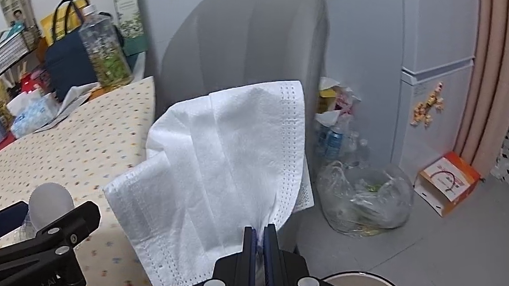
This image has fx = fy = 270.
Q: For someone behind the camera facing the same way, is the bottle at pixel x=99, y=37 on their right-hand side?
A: no
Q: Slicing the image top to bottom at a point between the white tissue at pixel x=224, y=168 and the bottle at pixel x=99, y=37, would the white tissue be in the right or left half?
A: right
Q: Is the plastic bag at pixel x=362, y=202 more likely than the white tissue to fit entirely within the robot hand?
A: no
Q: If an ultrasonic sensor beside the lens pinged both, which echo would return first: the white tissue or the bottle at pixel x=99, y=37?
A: the white tissue
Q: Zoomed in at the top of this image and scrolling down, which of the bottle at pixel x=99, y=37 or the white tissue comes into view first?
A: the bottle
